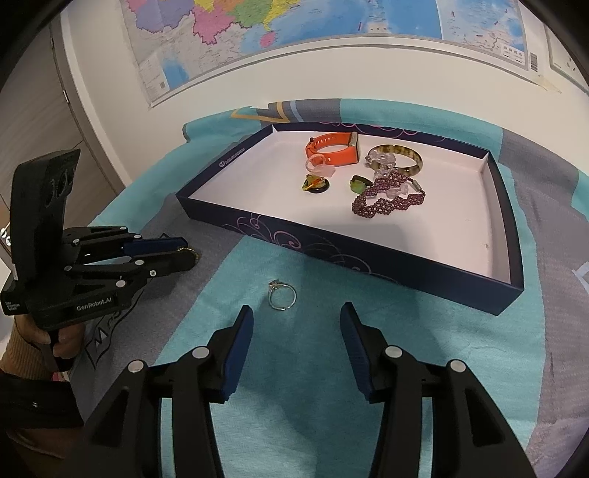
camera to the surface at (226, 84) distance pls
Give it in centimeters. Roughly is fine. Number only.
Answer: 36
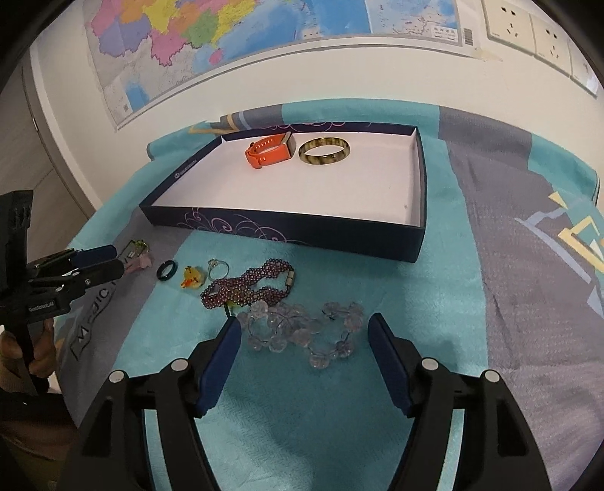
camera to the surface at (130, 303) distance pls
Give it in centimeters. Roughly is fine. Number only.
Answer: 17
